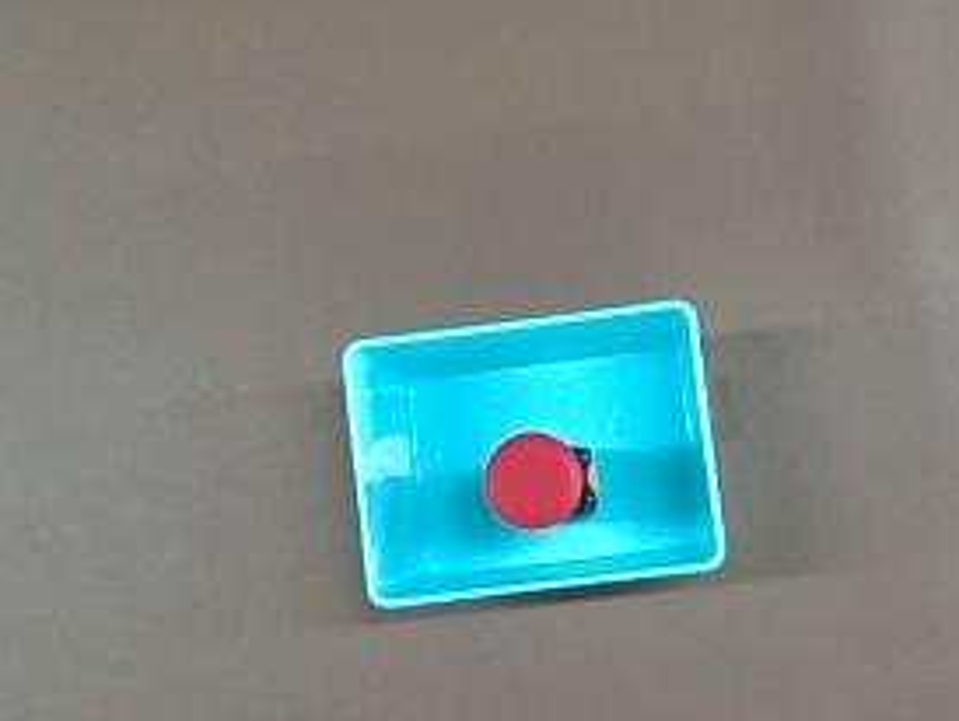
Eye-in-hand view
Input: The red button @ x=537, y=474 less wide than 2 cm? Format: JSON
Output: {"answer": false}
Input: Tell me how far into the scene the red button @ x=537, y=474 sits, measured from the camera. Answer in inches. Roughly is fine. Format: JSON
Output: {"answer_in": 21}
